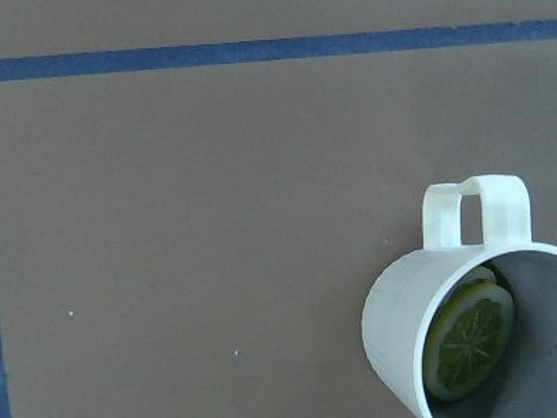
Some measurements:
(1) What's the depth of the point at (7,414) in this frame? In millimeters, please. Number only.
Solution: 301
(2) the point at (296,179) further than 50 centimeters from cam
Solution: nope
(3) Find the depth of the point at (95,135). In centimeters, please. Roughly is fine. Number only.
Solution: 31
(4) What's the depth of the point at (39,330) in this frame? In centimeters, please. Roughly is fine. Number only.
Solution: 30
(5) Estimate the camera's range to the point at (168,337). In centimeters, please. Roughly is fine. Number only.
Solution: 31
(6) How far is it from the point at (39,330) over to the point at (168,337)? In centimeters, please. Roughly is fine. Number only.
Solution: 6
